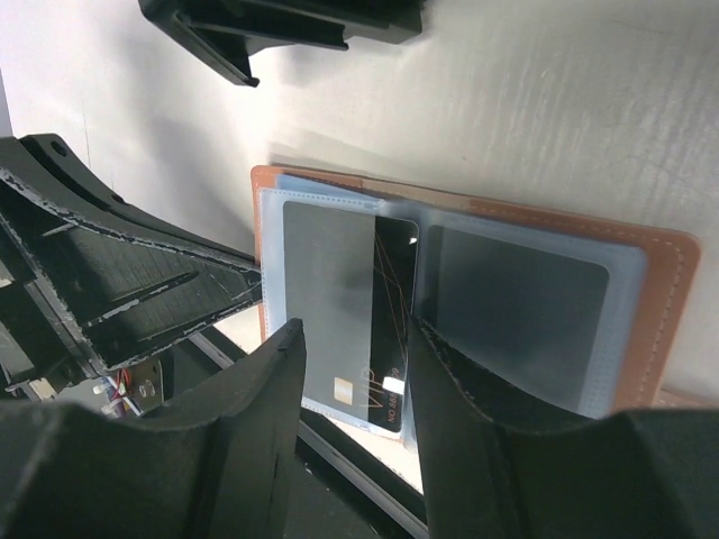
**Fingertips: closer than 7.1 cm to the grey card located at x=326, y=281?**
yes

